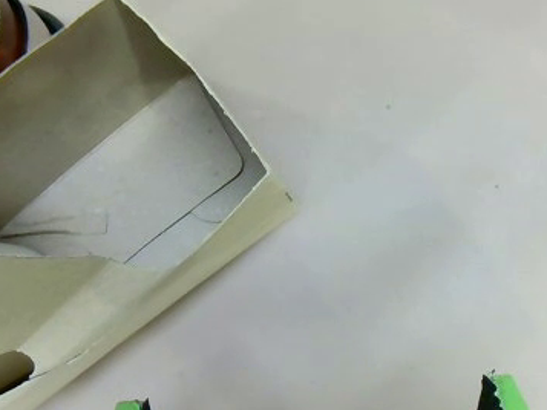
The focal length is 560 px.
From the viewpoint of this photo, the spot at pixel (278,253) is 0.242 meters away.
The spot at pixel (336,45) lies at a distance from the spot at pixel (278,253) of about 0.101 meters.
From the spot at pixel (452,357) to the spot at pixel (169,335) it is 0.126 meters.
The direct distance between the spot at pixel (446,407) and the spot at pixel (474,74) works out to 0.150 meters.
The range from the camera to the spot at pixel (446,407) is 0.219 meters.
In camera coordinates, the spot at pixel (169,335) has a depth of 0.244 meters.
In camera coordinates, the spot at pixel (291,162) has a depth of 0.247 meters.
